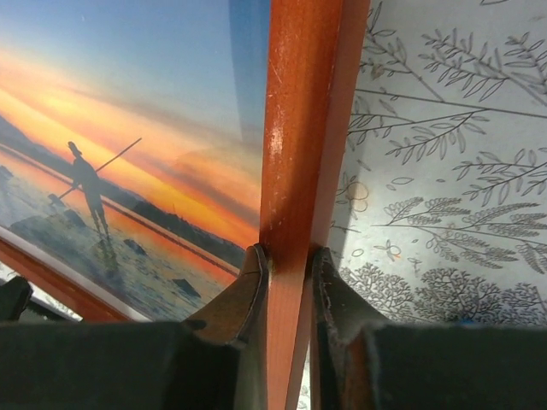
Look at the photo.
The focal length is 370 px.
Hey, which is nearer the camera, the spot at 538,313 or the spot at 104,164?
A: the spot at 538,313
B: the spot at 104,164

A

What's the camera's distance to the spot at 467,132?
A: 8.8 cm
B: 5.6 cm
C: 13.9 cm

C

Is the spot at 203,151 at a shallower depth than the spot at 103,224?
A: No
B: Yes

B

Need depth of the spot at 164,271 from the camera.
A: 25.6 cm
B: 47.8 cm

A

Where along the depth axis is the spot at 360,286, counting from the camera?
A: 13.6 cm
B: 20.6 cm

B

